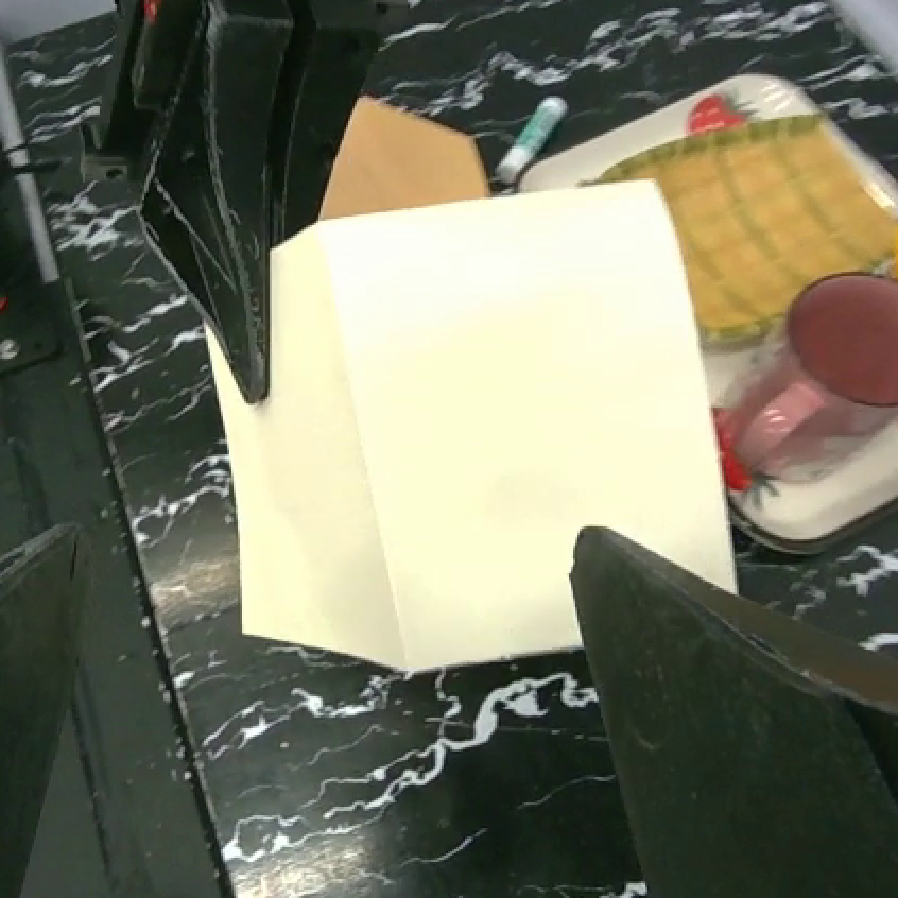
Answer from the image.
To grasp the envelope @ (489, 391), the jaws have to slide right.
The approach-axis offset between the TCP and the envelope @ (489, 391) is 7.6 centimeters.
